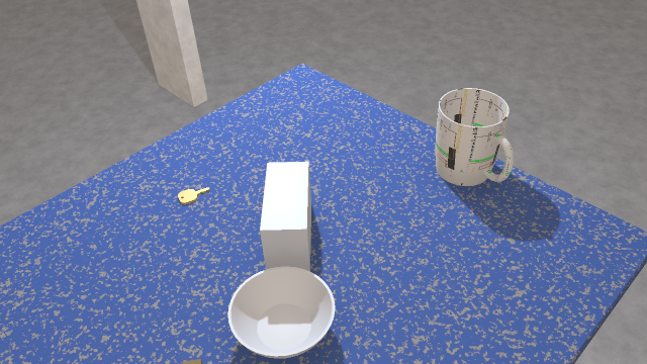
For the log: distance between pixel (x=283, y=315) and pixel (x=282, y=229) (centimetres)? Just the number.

9.7

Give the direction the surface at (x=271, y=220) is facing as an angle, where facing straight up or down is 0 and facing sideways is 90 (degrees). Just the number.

0

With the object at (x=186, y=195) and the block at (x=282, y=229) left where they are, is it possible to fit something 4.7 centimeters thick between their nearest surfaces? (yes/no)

yes

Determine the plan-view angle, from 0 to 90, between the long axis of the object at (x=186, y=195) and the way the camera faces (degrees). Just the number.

64

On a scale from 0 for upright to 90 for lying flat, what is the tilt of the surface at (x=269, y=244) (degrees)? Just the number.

0

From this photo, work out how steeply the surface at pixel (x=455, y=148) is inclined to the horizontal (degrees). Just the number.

88

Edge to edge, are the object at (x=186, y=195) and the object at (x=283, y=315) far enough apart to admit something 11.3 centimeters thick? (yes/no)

yes

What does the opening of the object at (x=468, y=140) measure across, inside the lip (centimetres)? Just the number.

8.7

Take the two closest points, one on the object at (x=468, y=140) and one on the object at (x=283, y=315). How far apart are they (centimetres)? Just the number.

25.7

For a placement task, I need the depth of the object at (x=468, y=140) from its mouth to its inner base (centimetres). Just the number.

10.3

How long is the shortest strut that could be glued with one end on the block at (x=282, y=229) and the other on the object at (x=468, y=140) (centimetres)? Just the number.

18.1

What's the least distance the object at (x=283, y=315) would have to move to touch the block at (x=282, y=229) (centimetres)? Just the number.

2.2

